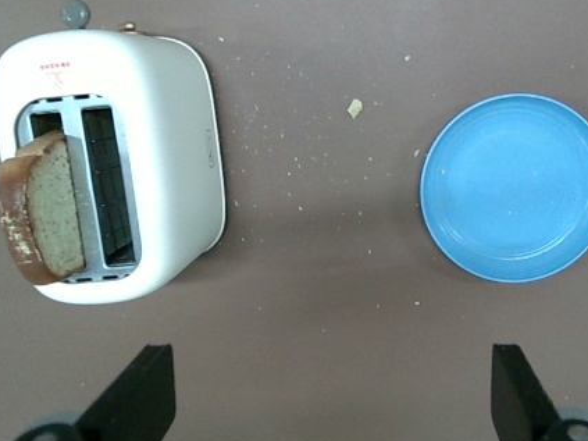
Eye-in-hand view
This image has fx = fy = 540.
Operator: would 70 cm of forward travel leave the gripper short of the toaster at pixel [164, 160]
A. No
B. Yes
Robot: A
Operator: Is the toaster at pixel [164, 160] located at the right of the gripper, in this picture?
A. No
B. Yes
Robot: A
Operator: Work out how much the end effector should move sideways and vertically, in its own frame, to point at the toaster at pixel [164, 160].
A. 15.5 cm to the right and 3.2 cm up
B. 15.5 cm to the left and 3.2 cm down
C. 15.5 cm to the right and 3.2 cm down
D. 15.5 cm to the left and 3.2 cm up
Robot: D
